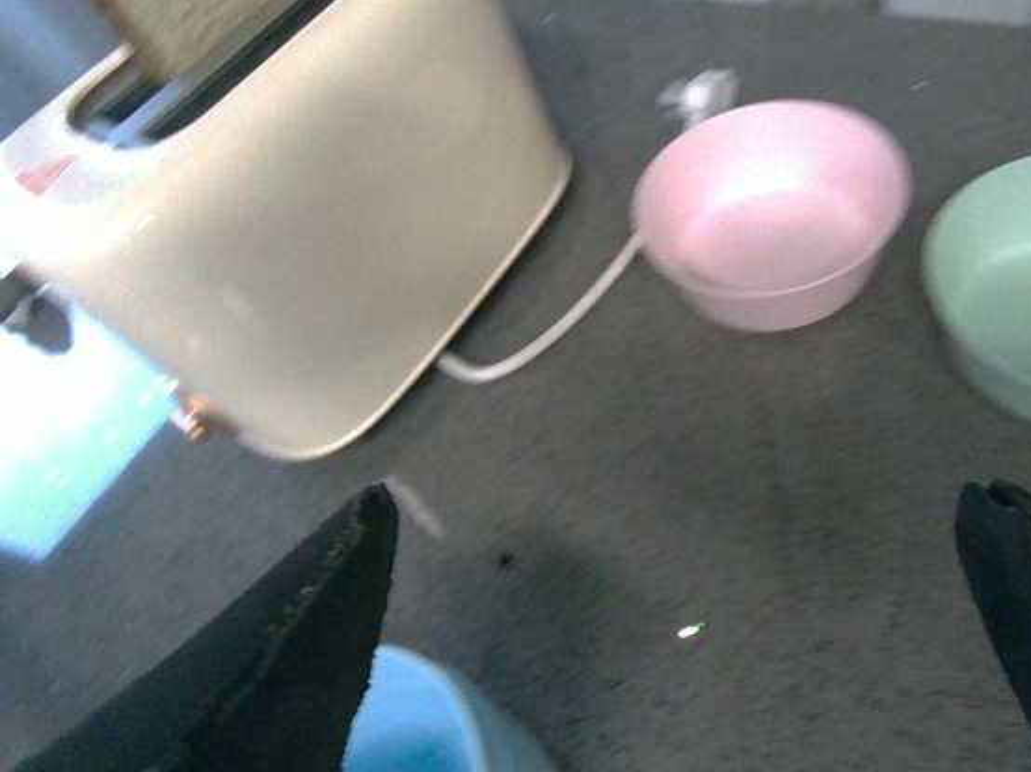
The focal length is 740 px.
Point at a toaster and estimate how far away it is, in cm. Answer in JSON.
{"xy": [287, 218], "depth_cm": 28.1}
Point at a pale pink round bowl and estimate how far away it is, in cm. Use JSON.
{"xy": [767, 212], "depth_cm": 37.1}
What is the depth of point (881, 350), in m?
0.32
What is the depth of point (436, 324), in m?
0.36
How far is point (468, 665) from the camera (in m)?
0.29
